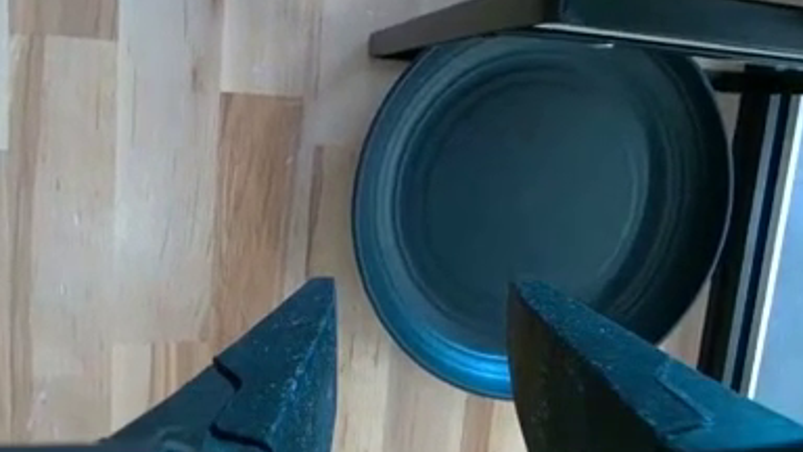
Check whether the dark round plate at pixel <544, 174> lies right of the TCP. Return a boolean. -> True
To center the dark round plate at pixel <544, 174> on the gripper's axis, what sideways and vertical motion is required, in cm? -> 8.1 cm to the right, 5.8 cm down.
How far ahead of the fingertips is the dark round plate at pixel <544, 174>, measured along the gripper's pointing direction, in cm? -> Roughly 23.0 cm.
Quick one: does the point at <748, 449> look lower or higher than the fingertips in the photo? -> Lower.
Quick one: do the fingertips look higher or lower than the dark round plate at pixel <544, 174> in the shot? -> Lower.
